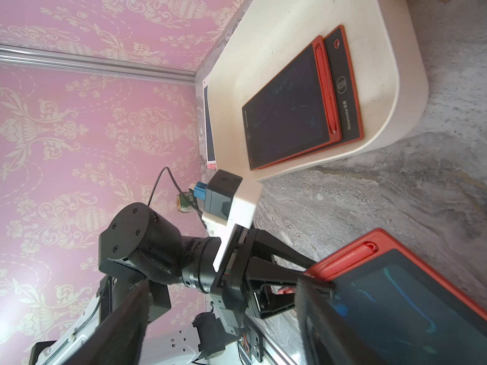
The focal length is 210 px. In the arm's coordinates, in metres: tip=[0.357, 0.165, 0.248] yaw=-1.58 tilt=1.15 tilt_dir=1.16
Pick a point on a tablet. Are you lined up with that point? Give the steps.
Tablet: pixel (291, 121)
Going straight down, the gripper lands at: (383, 244)
Error right in the picture ≈ -0.192 m
Error up in the picture ≈ 0.112 m
Picture right, in the arm's axes = (cos(yaw), sin(yaw)) = (cos(-1.58), sin(-1.58)) = (-0.009, -1.000)
Picture up, in the arm's axes = (-sin(yaw), cos(yaw)) = (1.000, -0.009)
Move = error right × picture right + error up × picture up = -0.192 × (-0.009, -1.000) + 0.112 × (1.000, -0.009) = (0.114, 0.191) m
Target = tip + move = (0.357, 0.165) + (0.114, 0.191) = (0.471, 0.356) m
Length of the move = √(0.114² + 0.191²) = 0.222 m
Lined up (within 0.02 m)? 0.222 ≥ 0.02, so no
